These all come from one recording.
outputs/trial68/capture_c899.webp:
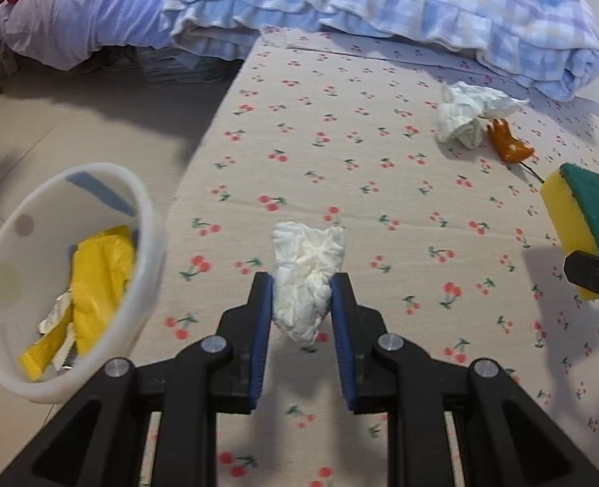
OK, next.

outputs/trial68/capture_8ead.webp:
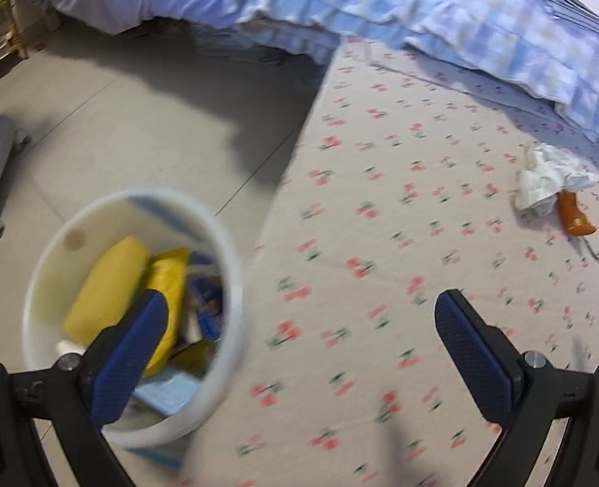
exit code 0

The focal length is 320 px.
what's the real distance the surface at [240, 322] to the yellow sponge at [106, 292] 11.4 centimeters.
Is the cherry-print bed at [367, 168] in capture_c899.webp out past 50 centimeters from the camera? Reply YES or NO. NO.
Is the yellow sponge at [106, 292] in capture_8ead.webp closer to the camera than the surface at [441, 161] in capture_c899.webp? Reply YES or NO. YES.
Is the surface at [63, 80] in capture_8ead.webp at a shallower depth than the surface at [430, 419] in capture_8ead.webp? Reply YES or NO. NO.
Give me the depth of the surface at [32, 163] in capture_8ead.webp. 59.7 centimeters.
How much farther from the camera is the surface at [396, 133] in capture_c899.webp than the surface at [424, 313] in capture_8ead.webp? 6.6 centimeters.
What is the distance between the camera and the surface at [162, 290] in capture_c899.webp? 16.7 centimeters.
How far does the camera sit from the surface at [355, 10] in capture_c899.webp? 30.2 centimeters.
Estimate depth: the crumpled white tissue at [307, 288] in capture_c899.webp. 11.7 centimeters.
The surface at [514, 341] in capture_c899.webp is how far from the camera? 16.3 centimeters.
